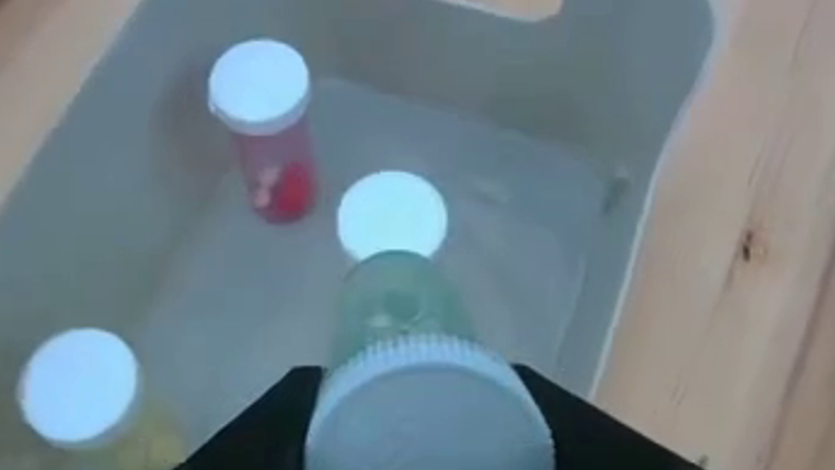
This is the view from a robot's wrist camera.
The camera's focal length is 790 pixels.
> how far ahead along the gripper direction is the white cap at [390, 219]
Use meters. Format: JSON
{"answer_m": 0.084}
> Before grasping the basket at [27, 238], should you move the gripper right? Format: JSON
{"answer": false}
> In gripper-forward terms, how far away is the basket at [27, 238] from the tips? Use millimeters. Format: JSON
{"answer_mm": 82}
